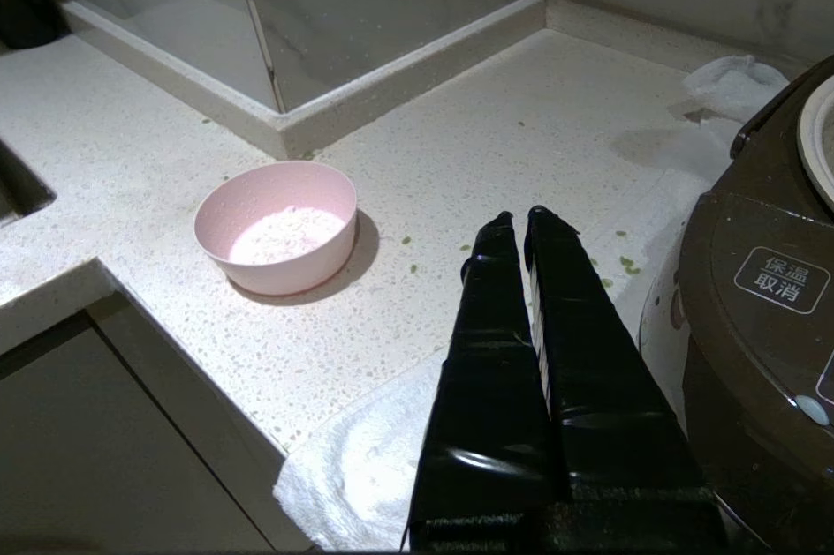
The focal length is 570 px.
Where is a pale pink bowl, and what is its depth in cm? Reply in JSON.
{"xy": [299, 183], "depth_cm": 47.5}
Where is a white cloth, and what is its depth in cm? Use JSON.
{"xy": [343, 488], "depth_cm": 31.4}
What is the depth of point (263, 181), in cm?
46.5
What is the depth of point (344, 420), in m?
0.34
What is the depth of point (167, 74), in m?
0.62
